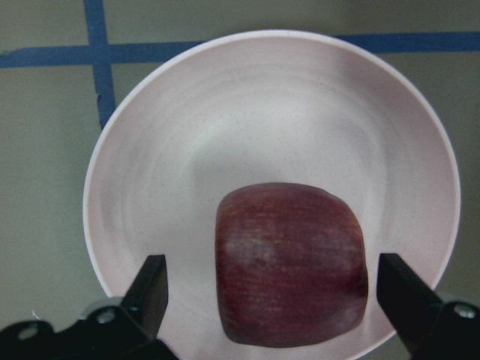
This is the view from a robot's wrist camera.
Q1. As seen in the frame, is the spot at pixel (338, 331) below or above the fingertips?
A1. Below.

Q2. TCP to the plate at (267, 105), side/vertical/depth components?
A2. 0.1 cm left, then 7.0 cm up, then 4.6 cm forward.

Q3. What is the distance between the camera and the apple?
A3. 13.3 cm.

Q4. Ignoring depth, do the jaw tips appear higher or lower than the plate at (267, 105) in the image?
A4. Lower.

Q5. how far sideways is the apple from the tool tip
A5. 0.7 cm right.

